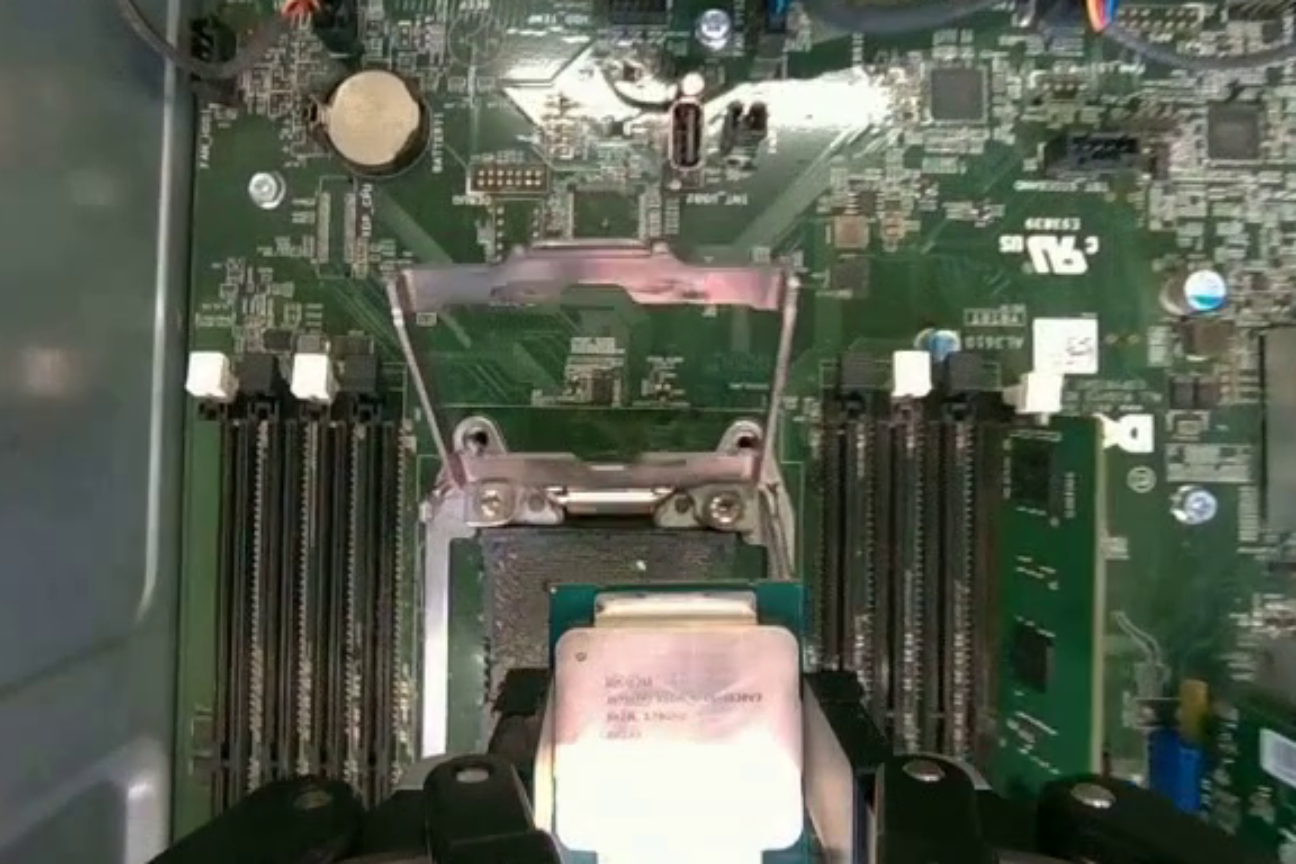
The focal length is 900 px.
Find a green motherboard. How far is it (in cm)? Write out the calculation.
Location: (1015, 201)
Opposite edges: (190, 411), (1261, 411)
Size in the image = 1261 - 190 = 1071 px
Physical size ≈ 22.1 cm
Distance from the camera = focal length × physical size / size in the image = 900 × 22.1 / 1071 = 18.6 cm
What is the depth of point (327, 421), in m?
0.18
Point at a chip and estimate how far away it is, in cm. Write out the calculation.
Location: (1234, 124)
Opposite edges: (1234, 104), (1234, 160)
Size in the image = 160 - 104 = 56 px
Physical size ≈ 1.2 cm
Distance from the camera = focal length × physical size / size in the image = 900 × 1.2 / 56 = 19.3 cm
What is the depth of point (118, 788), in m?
0.17
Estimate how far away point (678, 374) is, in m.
0.19
